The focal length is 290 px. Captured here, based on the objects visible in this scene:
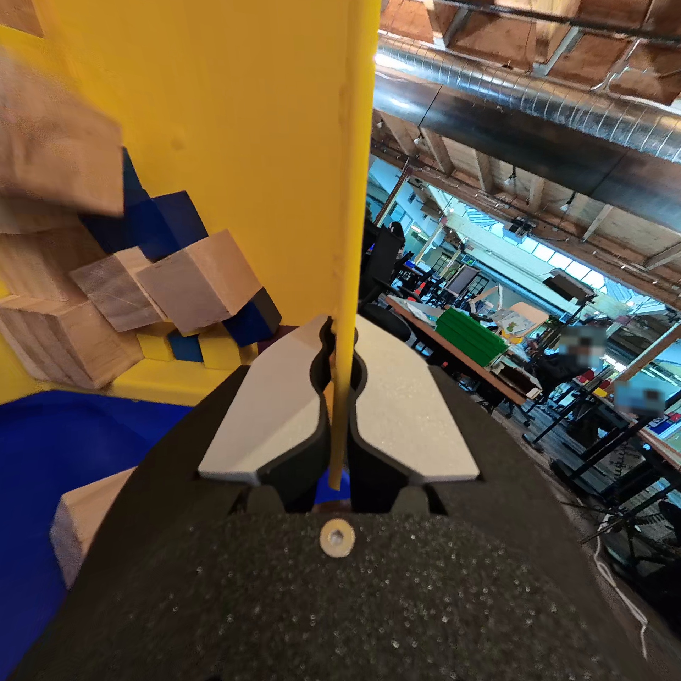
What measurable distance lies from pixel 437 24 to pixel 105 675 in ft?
15.68

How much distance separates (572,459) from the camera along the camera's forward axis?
136.82 inches

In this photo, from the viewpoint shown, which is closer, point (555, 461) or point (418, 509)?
point (418, 509)

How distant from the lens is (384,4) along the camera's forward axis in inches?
144.79

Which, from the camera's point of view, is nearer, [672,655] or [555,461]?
[672,655]

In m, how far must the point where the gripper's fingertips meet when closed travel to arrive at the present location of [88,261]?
0.14

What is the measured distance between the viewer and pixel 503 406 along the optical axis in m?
3.67

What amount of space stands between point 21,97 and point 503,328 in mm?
2285

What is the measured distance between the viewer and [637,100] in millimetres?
2558

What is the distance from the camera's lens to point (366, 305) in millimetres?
2087

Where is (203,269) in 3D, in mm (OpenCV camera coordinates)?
(-64, -33, 133)

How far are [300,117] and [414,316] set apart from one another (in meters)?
1.27

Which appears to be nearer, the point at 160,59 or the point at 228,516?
the point at 228,516

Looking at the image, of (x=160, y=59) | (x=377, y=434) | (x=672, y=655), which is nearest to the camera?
(x=377, y=434)

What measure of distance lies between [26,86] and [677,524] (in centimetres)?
338.9

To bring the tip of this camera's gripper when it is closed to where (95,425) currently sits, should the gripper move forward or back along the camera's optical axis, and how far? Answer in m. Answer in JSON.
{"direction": "forward", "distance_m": 0.081}

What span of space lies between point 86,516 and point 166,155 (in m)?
0.19

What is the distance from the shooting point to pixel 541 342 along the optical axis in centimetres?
314.8

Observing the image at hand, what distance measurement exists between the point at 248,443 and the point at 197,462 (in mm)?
11

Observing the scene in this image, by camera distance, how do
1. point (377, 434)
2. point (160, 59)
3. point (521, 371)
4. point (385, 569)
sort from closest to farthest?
point (385, 569) → point (377, 434) → point (160, 59) → point (521, 371)

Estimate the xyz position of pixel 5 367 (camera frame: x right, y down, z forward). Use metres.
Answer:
(-0.181, 0.015, 0.154)

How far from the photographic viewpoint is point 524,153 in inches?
129.35

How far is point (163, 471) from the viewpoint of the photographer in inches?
2.49

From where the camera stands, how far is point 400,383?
0.289 ft

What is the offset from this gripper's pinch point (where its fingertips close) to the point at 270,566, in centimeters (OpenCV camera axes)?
(-1.0, 4.6, -9.8)

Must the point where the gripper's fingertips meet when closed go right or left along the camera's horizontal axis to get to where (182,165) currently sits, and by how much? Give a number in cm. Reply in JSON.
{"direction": "left", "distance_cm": 8.2}

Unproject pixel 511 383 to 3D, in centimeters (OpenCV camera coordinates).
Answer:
(70.9, 17.9, 118.6)
